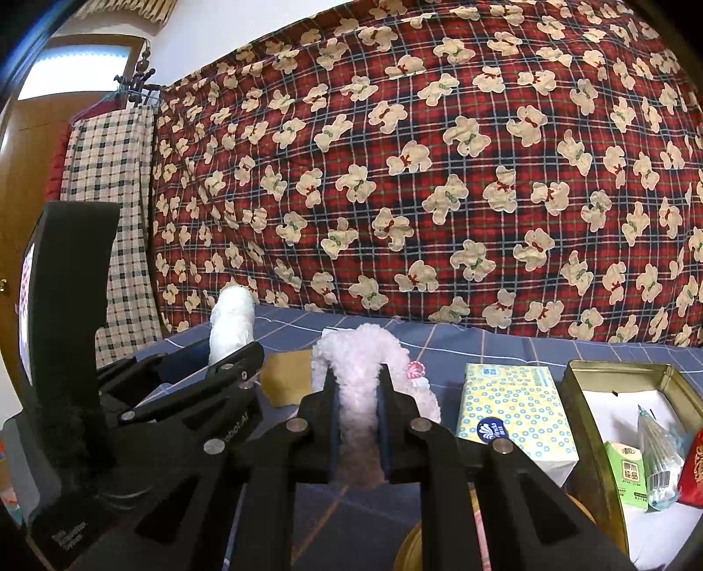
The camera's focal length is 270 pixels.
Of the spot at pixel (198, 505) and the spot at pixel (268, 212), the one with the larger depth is the spot at pixel (268, 212).
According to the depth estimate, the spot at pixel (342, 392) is 10cm from the camera.
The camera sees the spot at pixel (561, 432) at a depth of 13cm.
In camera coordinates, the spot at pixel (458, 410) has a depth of 25cm.
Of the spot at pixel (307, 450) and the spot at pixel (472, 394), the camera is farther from the spot at pixel (472, 394).
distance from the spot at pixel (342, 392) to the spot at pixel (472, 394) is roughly 15cm
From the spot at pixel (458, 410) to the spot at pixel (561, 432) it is 13cm.
